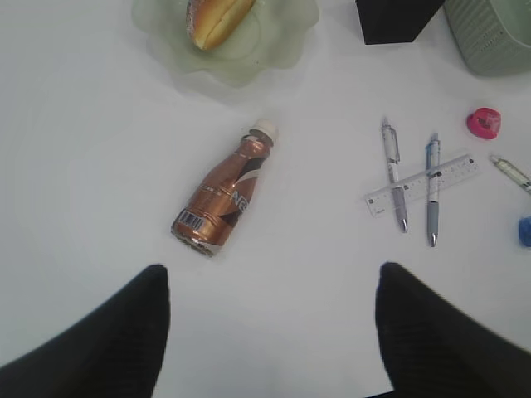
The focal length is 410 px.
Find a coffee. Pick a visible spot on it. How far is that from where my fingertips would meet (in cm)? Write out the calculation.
Where the fingertips would meet: at (274, 293), depth ≈ 12.0 cm
Coffee: at (225, 193), depth ≈ 42.2 cm
Ahead = object depth - fingertip depth = 42.2 - 12.0 = 30.2 cm
Right of the fingertips ≈ -4.5 cm
Down from the fingertips ≈ -2.4 cm
Distance = √(ahead² + right² + down²) = √(30.2² + (-4.5)² + (-2.4)²) = 30.6 cm
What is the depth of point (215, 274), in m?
0.455
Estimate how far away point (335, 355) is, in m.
0.451
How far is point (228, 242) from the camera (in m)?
0.466
